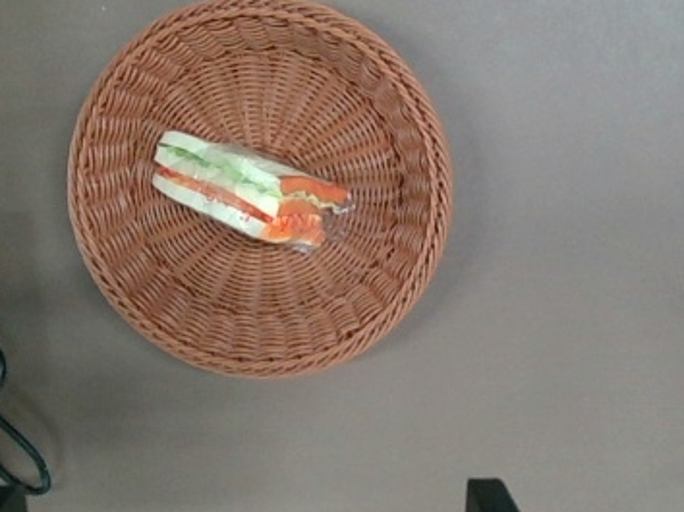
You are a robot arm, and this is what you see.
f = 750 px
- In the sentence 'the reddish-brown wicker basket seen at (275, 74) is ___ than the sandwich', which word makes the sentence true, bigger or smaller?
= bigger
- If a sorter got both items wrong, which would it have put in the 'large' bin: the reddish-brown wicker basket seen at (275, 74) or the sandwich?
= the sandwich
